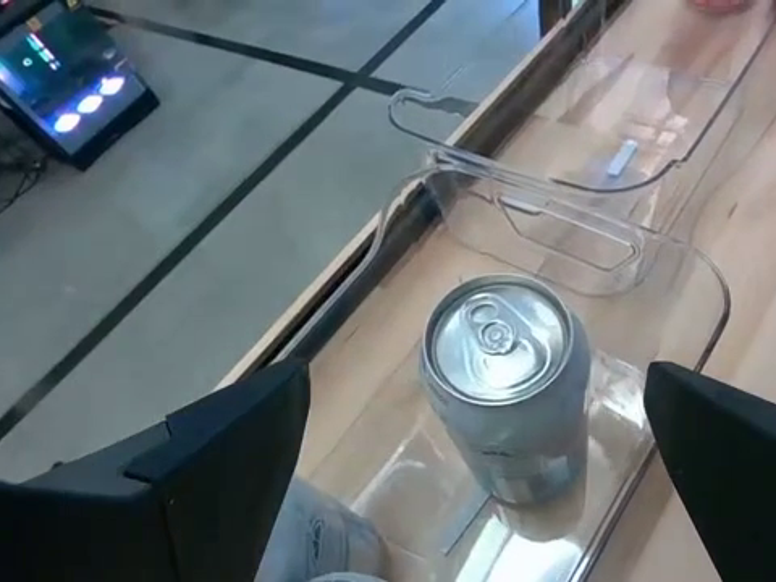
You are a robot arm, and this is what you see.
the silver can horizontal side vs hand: right
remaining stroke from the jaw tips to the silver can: 6.6 cm
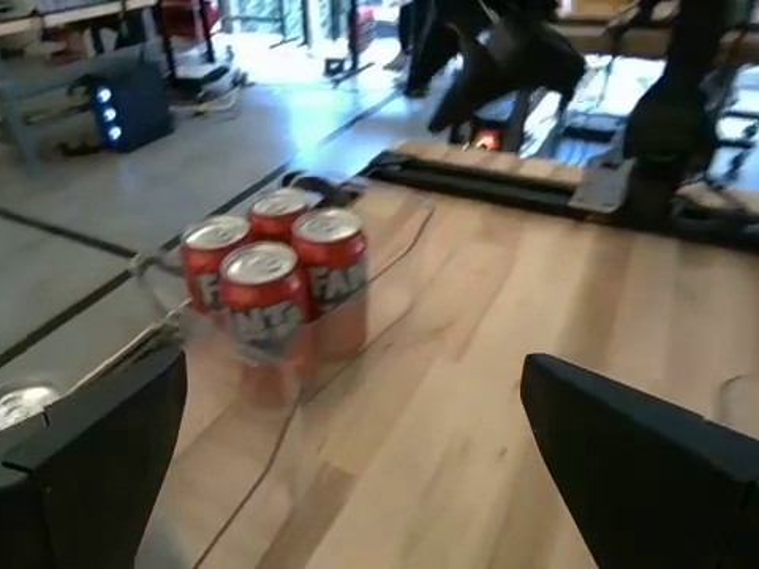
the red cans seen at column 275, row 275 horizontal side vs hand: left
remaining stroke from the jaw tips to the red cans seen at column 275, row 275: 25.4 cm
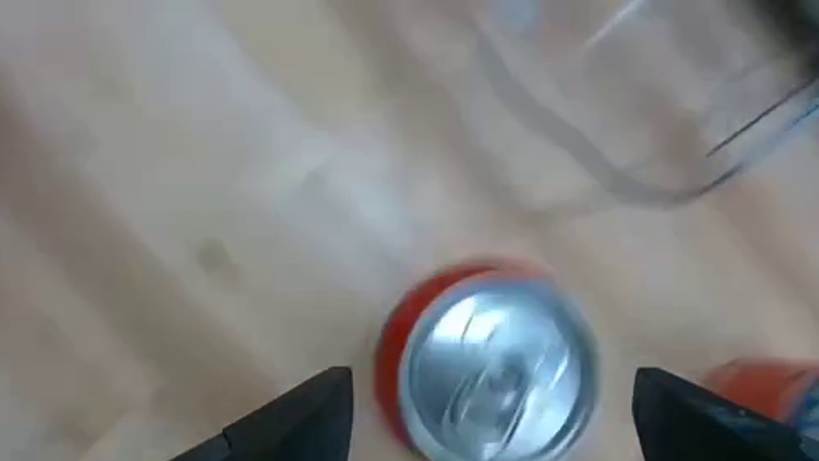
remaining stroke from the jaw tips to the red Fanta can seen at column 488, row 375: 9.1 cm
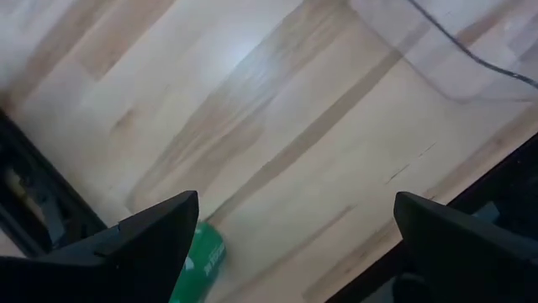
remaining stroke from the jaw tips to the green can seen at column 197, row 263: 9.0 cm
